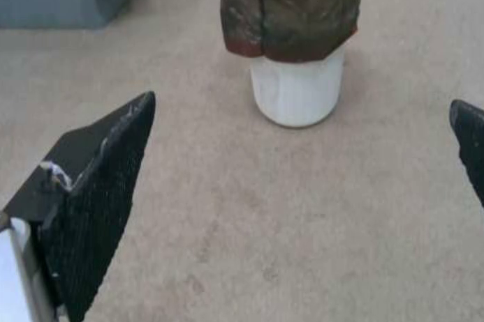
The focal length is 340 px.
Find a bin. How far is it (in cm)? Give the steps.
Pixel: (293, 25)
Edges: (221, 21), (357, 29)
Apparent span = √((357 − 221)² + (29 − 21)²) = 136 px
Physical span ≈ 25.3 cm
Distance from the camera = focal length × physical span ÷ apparent span = 340 × 25.3 ÷ 136 = 63.2 cm
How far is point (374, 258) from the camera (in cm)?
51.4
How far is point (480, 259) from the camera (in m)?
0.501
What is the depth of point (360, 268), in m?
0.505
